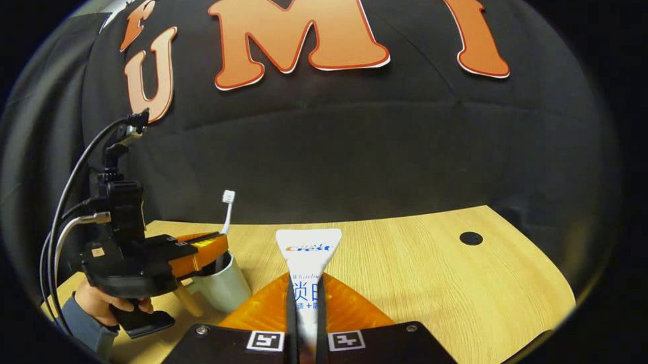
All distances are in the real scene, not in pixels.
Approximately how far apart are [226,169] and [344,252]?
0.331 metres

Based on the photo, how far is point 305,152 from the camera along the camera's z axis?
41.6 cm

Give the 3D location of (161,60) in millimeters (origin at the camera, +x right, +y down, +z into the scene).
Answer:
(-411, -371, 338)

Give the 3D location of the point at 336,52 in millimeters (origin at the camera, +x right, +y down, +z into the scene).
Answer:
(30, -265, 316)

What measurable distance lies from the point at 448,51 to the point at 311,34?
0.266m

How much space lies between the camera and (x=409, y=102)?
0.346 m

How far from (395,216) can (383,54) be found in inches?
15.27

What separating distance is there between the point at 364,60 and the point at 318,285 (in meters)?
0.385

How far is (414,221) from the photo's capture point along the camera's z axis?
442 millimetres

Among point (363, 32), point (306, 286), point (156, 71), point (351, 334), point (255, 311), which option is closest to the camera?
point (351, 334)

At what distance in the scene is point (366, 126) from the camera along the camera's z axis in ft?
1.245

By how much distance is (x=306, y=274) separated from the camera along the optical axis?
126 mm

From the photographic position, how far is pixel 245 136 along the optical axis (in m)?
0.413

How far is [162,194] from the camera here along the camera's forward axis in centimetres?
51.0

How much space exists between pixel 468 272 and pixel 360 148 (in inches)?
12.88

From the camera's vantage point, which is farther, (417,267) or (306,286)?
(417,267)

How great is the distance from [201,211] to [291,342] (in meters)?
0.564

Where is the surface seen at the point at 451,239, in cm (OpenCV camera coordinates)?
(25.7, 12.8, 35.5)

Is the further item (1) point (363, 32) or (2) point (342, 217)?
(2) point (342, 217)

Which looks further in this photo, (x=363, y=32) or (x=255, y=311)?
(x=363, y=32)

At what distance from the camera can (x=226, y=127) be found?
40.8 cm

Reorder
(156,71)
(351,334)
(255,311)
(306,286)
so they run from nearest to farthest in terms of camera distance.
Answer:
(351,334) → (255,311) → (306,286) → (156,71)

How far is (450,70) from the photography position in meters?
0.299
